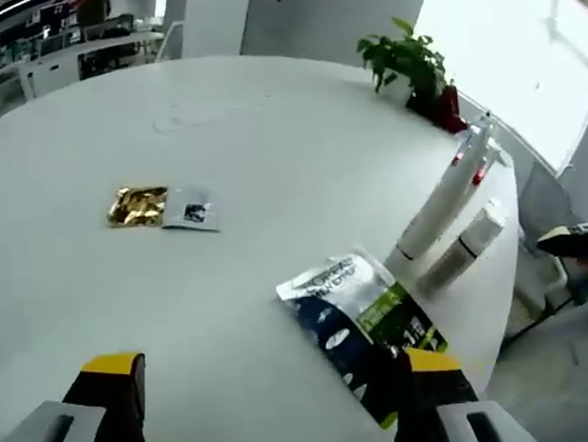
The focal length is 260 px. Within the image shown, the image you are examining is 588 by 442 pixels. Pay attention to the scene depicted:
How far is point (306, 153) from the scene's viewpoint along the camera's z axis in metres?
0.399

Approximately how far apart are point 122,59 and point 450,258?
342.0cm

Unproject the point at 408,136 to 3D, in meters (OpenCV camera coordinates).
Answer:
(0.311, -0.230, 0.619)

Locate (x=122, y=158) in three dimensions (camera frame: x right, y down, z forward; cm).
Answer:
(-24.0, -9.5, 29.9)

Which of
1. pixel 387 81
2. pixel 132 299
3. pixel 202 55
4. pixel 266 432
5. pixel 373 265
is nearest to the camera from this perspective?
pixel 266 432

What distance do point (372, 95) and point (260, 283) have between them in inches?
35.54

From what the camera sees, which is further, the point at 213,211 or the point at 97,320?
the point at 213,211

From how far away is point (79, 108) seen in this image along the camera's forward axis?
0.397m

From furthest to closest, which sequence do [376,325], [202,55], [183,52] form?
1. [202,55]
2. [183,52]
3. [376,325]

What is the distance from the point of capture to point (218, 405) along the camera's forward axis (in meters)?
0.140

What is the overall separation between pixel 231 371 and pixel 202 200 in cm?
18.4

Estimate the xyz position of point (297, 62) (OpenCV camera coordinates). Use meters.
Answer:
(0.030, -0.727, 1.017)

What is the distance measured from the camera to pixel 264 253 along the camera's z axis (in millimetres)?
244

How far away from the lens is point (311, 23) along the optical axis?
228.2 cm

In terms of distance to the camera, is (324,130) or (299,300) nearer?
(299,300)

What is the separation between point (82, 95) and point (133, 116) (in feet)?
1.033

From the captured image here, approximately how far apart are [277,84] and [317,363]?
70.4 centimetres

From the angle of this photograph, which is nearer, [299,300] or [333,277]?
[299,300]

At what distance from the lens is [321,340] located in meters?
0.191

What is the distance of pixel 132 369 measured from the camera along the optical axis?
0.233ft

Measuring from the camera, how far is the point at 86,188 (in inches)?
9.62

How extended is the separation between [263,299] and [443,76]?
1.009 meters

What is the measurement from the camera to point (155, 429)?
0.113 meters
